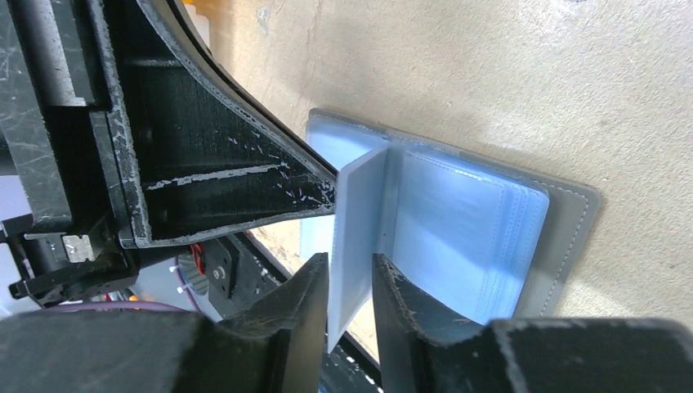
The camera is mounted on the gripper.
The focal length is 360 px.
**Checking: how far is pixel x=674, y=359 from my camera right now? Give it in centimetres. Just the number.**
3.1

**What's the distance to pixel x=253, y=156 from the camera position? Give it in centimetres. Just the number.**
13.6

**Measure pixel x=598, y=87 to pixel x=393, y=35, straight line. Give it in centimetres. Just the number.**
9.4

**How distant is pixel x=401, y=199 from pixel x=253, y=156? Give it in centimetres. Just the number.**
8.3

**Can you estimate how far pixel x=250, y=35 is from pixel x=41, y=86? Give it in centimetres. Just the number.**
18.1

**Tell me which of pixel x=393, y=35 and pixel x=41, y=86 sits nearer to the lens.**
pixel x=41, y=86

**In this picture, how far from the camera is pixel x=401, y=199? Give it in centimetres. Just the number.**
18.7

